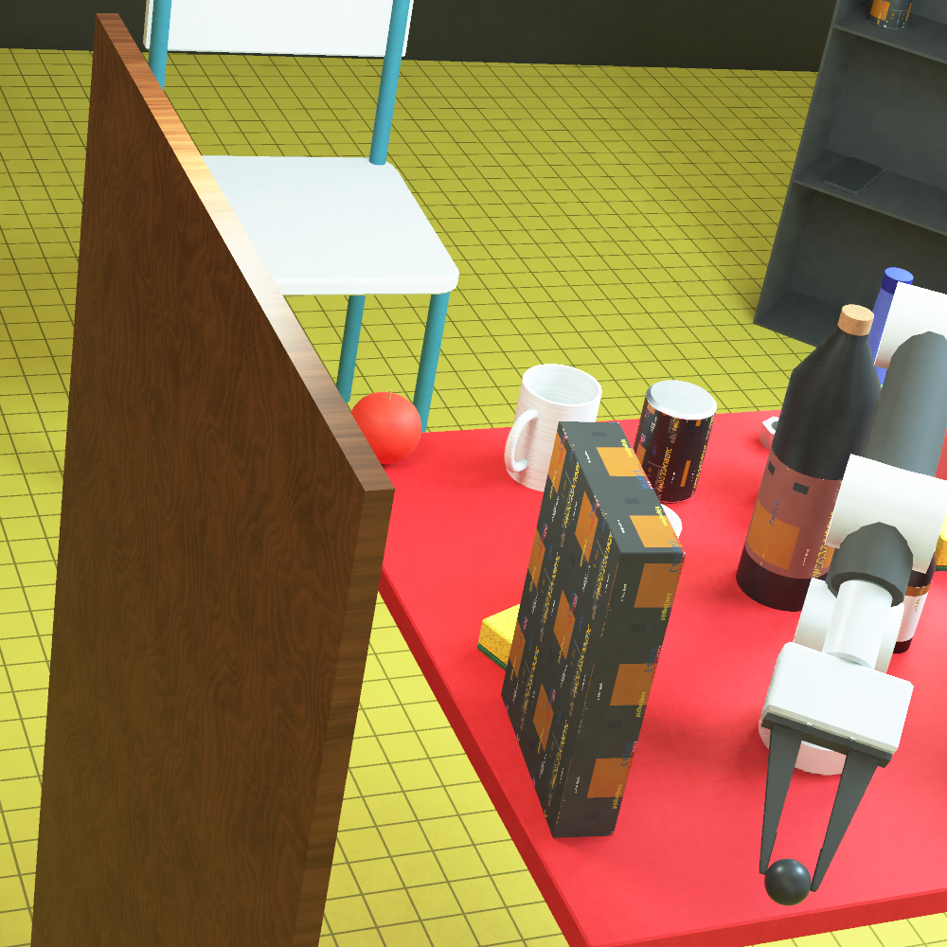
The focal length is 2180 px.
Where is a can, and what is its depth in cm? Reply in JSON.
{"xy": [674, 437], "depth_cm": 221.0}
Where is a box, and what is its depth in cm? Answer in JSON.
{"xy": [590, 627], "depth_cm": 170.7}
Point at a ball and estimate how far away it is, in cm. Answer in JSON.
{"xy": [787, 882], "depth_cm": 158.7}
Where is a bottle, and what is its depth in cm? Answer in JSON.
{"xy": [810, 465], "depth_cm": 204.0}
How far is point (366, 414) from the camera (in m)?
2.197
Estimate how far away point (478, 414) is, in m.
3.860
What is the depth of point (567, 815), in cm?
178.4
